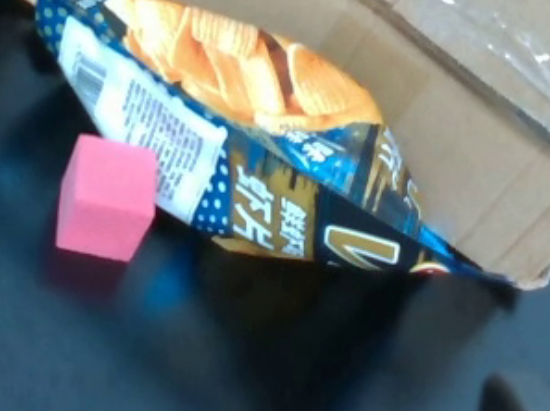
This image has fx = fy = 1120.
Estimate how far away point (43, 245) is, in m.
0.501
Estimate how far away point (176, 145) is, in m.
0.500
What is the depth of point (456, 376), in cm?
53.0
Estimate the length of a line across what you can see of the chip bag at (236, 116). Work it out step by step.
Physical size ≈ 9.7 cm
Edge pixels: (184, 221), (277, 36)
Apparent size = sqrt((277 - 184)^2 + (221 - 36)^2) = 207 px
